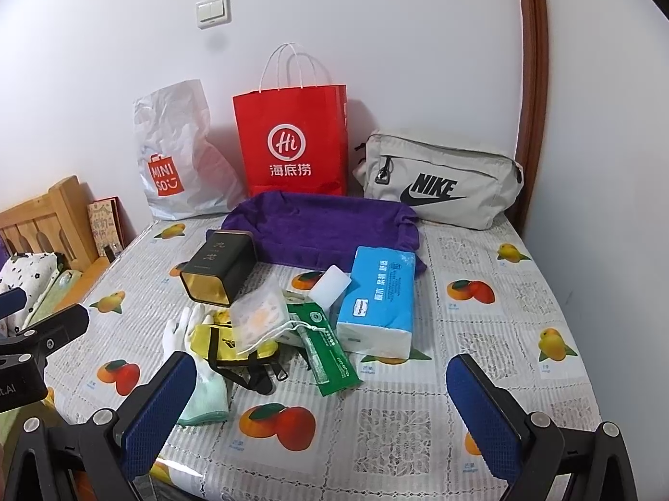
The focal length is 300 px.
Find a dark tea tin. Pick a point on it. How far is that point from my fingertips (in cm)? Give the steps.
Where the fingertips would meet: pixel (324, 351), depth ≈ 12.9 cm
Dark tea tin: pixel (220, 272), depth ≈ 40.6 cm
Ahead = object depth - fingertip depth = 40.6 - 12.9 = 27.7 cm
Right of the fingertips ≈ -14.6 cm
Down from the fingertips ≈ -3.3 cm
Total distance = √(ahead² + right² + down²) = √(27.7² + (-14.6)² + (-3.3)²) = 31.5 cm
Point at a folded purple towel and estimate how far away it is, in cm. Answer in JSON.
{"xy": [325, 232], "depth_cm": 58.3}
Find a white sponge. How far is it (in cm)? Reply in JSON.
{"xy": [333, 282], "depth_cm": 35.7}
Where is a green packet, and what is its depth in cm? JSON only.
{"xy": [328, 351], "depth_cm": 33.5}
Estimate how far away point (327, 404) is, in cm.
30.5
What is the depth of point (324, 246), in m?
0.540
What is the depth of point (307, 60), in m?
0.579
